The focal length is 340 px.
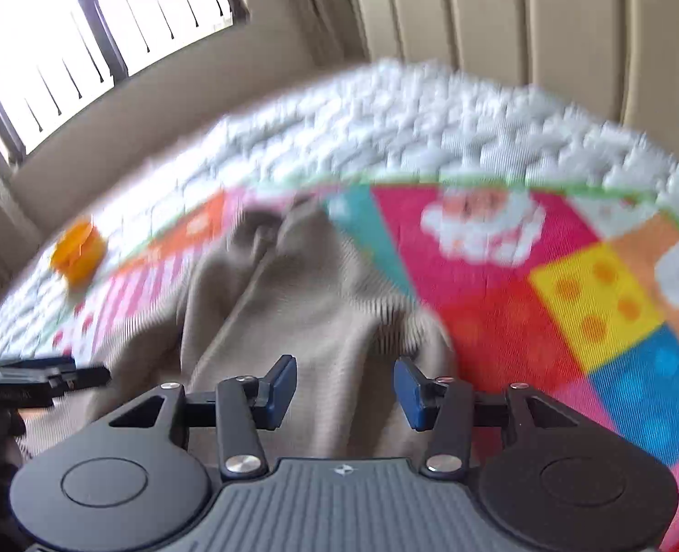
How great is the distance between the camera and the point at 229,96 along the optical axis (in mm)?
1386

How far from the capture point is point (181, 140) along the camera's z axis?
124.0cm

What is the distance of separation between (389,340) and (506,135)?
365mm

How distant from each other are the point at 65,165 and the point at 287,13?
1.258 m

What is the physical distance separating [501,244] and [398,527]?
28.2cm

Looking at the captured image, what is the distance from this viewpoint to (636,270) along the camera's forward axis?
0.215 m

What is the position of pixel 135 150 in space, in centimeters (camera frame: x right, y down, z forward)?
(-94.2, -58.1, 129.7)

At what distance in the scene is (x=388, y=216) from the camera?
0.346m

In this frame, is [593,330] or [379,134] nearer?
[593,330]

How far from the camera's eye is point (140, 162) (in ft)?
4.103

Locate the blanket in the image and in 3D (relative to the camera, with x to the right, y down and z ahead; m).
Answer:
(546,303), at (0.160, 0.021, 0.230)

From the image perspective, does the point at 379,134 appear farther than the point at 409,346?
Yes

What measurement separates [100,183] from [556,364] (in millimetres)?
1742

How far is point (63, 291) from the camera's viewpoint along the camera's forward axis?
0.483 metres

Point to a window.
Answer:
(89, 33)

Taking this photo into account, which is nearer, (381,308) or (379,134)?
(381,308)

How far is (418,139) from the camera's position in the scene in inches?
17.56

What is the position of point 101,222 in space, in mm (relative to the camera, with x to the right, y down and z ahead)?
(-532, -122, 622)

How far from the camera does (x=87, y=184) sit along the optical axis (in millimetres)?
1239
